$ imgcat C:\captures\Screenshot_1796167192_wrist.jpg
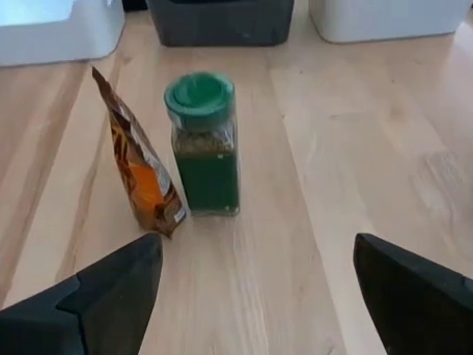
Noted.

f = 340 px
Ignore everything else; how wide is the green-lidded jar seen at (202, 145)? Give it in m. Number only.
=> 0.042
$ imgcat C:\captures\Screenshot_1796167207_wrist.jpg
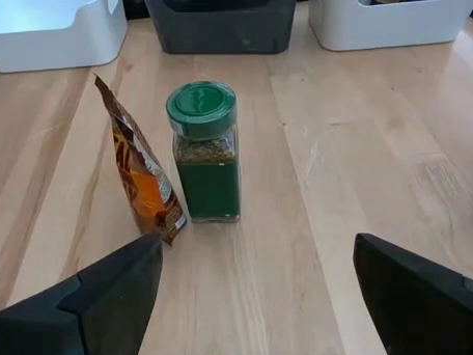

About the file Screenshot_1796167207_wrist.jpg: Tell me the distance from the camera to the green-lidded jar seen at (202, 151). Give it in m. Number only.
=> 0.219
